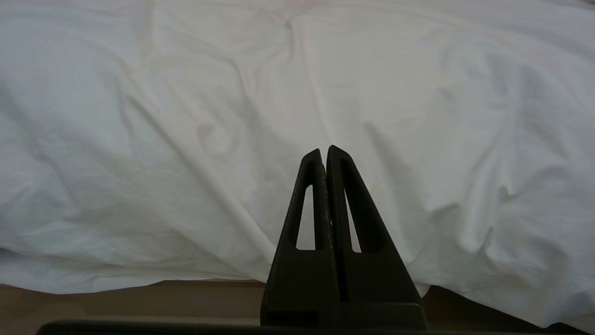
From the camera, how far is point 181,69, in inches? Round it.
Point 181,69 appears at a camera distance of 13 in.
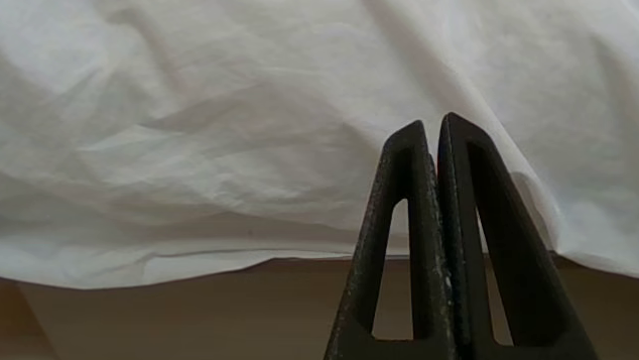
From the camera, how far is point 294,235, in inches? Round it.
Point 294,235 appears at a camera distance of 22 in.
